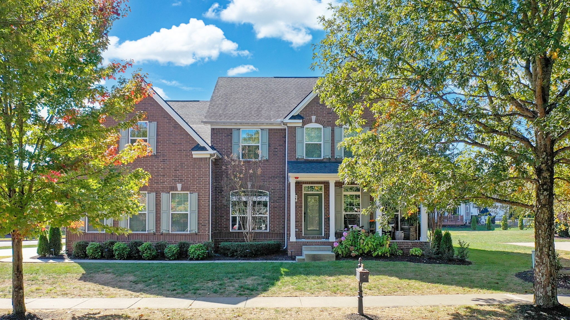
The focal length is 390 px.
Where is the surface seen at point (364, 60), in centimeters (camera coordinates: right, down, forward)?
(170, -213, 845)

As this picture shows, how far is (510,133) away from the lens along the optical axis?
7.87m

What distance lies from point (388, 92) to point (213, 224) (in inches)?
436

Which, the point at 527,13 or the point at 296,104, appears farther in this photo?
the point at 296,104

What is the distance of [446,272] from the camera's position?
488 inches

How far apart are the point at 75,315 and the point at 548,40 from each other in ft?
32.9

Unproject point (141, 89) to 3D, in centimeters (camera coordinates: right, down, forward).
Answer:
(-313, -153, 862)

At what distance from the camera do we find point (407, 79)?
772cm

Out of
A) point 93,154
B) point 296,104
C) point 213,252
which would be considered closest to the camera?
point 93,154

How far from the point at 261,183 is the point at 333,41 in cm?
962

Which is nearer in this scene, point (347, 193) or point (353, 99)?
point (353, 99)

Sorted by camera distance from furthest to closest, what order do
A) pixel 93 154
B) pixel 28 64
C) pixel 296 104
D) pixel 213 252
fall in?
1. pixel 296 104
2. pixel 213 252
3. pixel 93 154
4. pixel 28 64

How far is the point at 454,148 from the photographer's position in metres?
8.26

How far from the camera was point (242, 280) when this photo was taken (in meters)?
11.1

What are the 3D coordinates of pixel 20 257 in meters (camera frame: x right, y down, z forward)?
(-5.33, 1.97, 7.94)

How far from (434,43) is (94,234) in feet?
48.9

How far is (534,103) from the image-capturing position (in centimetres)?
842

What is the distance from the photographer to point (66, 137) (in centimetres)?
713

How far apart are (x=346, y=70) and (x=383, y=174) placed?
2.49 m

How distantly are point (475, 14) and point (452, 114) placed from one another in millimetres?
1963

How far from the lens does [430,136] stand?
7.95 metres

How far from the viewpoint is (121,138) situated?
16578mm

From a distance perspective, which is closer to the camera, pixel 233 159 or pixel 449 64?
pixel 449 64
